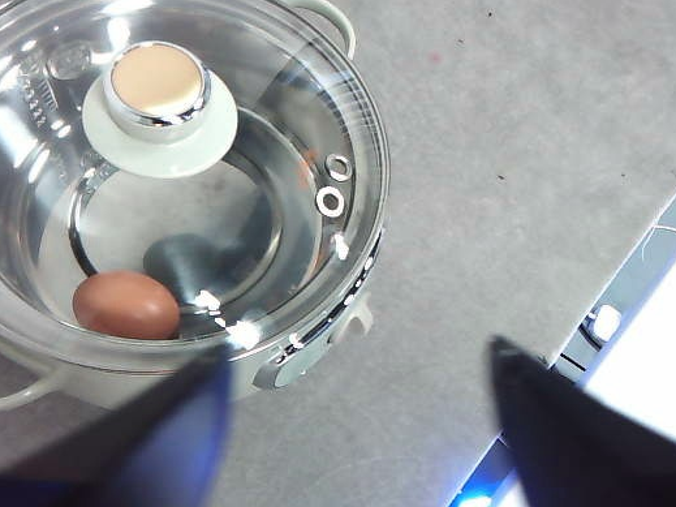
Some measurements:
Prompt: What's the depth of the pot at column 326, row 342 in this frame?
1: 34.6 cm
2: 16.6 cm
3: 71.9 cm
Response: 1

Prompt: depth from camera for the brown egg at column 124, row 305
1: 17.1 cm
2: 32.7 cm
Response: 2

Prompt: Can you tell how far the spot at pixel column 24, row 260 is from the camera?
1: 15.7 cm
2: 34.0 cm
3: 7.3 cm
4: 73.4 cm
Response: 2

